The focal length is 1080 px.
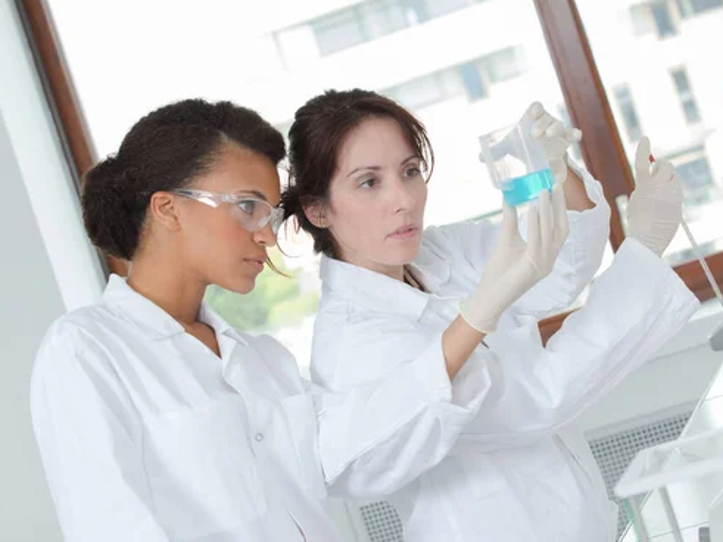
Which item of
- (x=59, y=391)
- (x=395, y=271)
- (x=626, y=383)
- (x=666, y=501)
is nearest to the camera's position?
(x=666, y=501)

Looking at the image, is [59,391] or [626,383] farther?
[626,383]

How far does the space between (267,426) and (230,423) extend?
7 cm

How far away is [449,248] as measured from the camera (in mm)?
2087

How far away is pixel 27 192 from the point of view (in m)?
3.15

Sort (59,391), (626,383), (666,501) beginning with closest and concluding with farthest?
(666,501) < (59,391) < (626,383)

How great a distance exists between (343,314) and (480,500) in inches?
15.3

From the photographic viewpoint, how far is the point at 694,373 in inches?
119

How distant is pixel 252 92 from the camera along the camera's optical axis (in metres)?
3.47

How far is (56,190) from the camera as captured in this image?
3355 millimetres

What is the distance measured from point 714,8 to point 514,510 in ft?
6.60

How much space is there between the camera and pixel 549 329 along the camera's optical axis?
3.29m

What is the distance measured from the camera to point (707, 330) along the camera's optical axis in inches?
118

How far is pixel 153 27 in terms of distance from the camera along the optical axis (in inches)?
138

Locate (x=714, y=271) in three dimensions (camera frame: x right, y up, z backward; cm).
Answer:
(104, 0, -318)

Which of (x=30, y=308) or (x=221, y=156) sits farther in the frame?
(x=30, y=308)

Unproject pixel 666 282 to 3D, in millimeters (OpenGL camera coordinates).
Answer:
(487, -18, -1726)

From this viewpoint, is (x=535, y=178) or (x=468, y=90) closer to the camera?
(x=535, y=178)

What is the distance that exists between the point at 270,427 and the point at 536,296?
2.10 ft

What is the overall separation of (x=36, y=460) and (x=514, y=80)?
1811 mm

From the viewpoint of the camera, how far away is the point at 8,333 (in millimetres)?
3141

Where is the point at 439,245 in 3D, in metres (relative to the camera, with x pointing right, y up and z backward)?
(0.15, 0.05, -2.09)

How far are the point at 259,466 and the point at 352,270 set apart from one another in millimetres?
402
